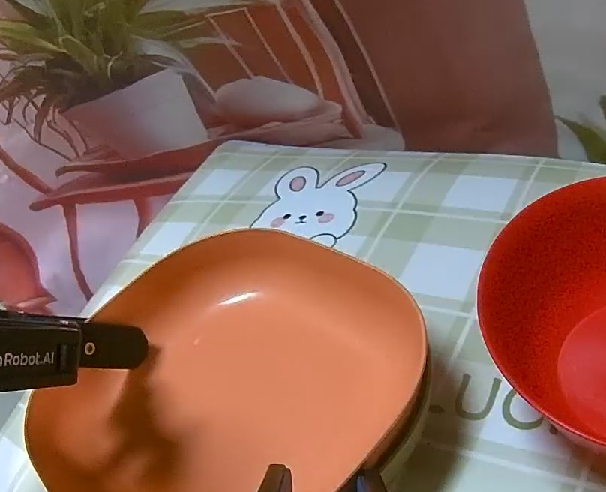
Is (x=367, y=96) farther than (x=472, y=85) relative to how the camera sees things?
Yes

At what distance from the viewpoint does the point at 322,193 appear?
0.358m

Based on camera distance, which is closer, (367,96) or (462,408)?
(462,408)

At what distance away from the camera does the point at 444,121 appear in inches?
14.83

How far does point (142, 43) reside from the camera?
0.405m

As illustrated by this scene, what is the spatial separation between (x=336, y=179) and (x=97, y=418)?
218 millimetres

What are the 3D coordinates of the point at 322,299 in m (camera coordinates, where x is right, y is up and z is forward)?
(0.008, -0.021, 0.223)

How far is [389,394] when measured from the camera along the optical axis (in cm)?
18.8

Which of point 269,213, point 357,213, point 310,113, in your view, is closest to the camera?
point 357,213

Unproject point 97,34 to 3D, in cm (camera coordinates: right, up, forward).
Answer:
(-16.1, 17.3, 40.4)

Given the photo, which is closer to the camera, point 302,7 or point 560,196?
point 560,196

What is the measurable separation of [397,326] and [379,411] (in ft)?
0.099

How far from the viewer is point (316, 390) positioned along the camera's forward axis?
7.91 inches

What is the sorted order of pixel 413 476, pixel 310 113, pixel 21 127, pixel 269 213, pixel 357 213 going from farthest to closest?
1. pixel 21 127
2. pixel 310 113
3. pixel 269 213
4. pixel 357 213
5. pixel 413 476

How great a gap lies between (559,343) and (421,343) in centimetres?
7.0

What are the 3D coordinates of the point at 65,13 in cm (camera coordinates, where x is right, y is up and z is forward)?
(-18.5, 19.1, 39.1)

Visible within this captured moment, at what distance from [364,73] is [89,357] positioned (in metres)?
0.263

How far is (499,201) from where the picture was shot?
293 millimetres

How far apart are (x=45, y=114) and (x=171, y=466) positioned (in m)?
0.427

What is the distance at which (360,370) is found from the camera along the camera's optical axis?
20.0 centimetres

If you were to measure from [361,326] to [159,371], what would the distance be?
89 millimetres

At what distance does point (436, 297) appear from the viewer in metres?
0.257

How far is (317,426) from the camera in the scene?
191 mm
